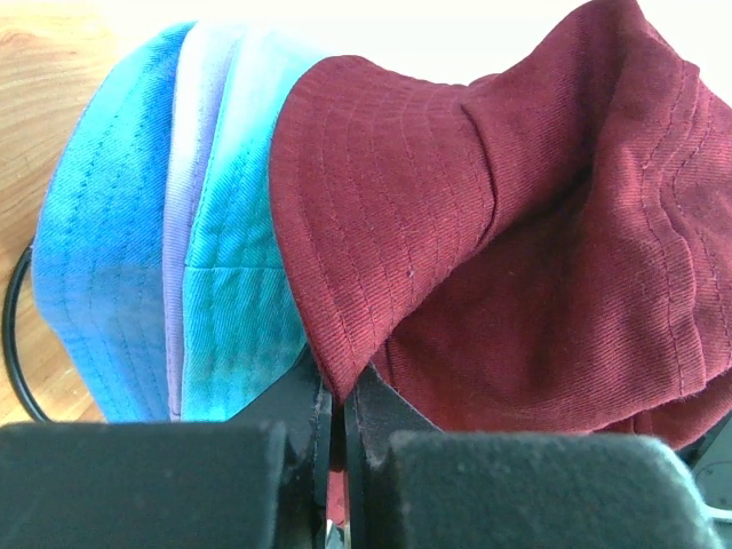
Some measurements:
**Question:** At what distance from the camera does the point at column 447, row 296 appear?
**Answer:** 13.6cm

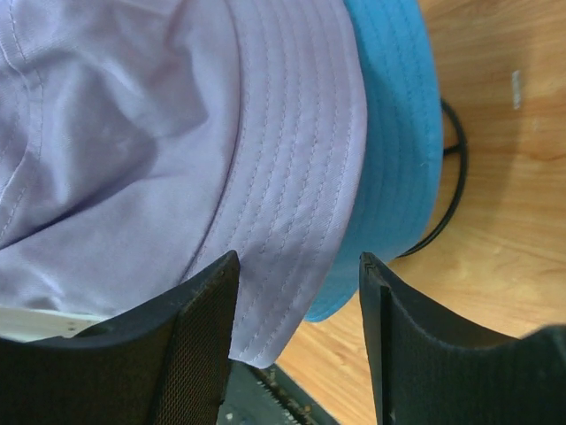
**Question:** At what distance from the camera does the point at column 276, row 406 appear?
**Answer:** 44.4cm

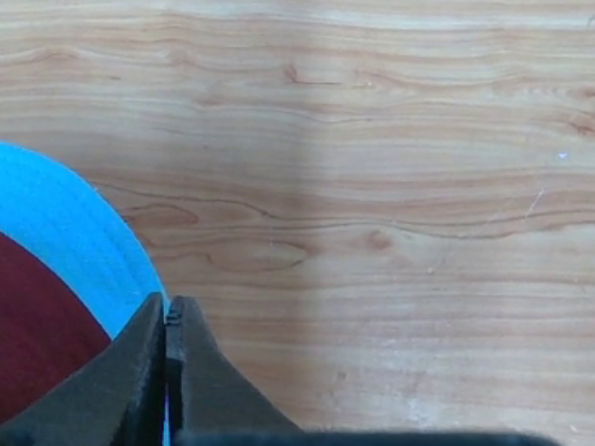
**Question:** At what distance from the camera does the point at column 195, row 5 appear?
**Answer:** 32.0cm

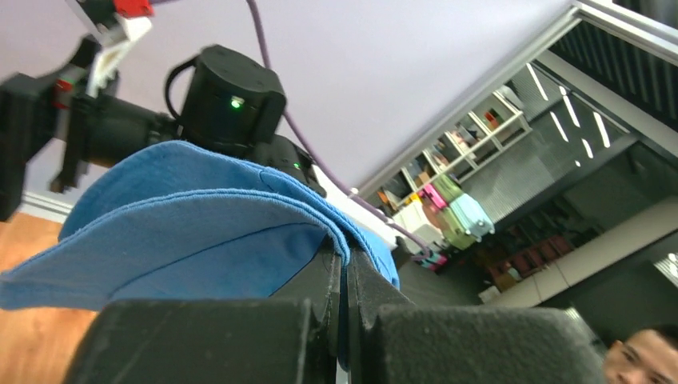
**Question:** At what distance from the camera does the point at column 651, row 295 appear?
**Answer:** 294.2cm

